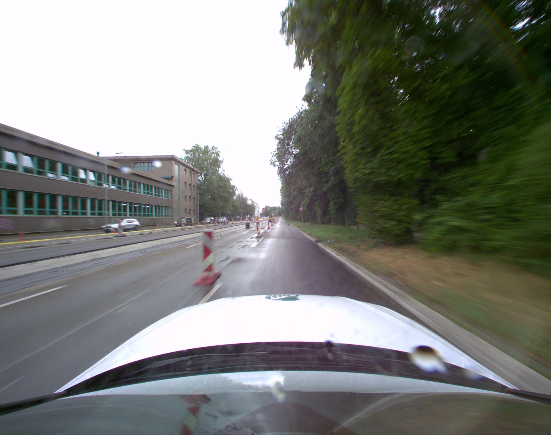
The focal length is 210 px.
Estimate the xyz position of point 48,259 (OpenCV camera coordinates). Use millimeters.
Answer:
(-8494, 1561, 7601)

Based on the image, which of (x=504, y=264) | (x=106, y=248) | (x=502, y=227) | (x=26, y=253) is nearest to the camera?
(x=504, y=264)

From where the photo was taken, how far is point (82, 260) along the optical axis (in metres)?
7.20

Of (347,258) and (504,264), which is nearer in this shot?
(504,264)

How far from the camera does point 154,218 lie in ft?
140

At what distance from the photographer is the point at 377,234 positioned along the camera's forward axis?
24.4 ft

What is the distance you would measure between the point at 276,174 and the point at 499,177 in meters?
25.6

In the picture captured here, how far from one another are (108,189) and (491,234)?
41.1m

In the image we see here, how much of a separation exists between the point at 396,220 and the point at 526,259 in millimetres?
3560

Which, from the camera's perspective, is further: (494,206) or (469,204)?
(469,204)

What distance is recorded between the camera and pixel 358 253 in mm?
7372

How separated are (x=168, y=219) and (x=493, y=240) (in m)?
53.4

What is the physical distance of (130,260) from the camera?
23.7 ft

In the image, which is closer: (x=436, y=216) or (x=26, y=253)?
(x=436, y=216)

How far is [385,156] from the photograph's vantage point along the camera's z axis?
6527 millimetres

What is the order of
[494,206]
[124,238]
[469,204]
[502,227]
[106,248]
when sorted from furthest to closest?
1. [124,238]
2. [106,248]
3. [469,204]
4. [494,206]
5. [502,227]

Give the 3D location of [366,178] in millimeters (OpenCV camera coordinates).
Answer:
(3081, -1332, 7305)

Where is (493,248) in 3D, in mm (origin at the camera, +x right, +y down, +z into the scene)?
(4596, 677, 4431)

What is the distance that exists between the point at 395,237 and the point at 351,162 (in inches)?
126

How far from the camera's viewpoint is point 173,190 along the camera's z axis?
5073 centimetres

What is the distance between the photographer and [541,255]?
3698mm

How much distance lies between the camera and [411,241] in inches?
285

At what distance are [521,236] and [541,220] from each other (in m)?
0.83
